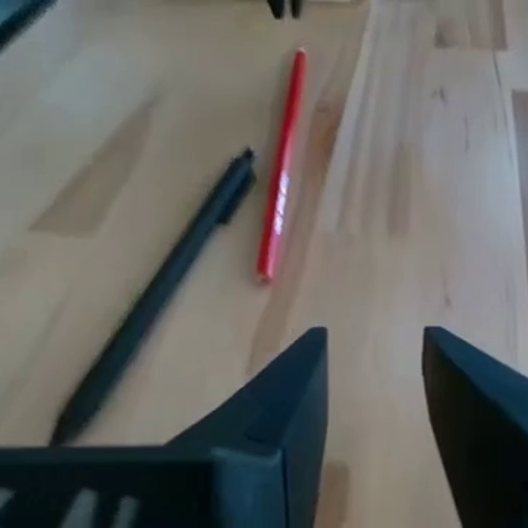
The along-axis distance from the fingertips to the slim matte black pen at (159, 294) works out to 2.6 inches.
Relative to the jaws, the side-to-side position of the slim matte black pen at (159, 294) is 3.0 inches left.
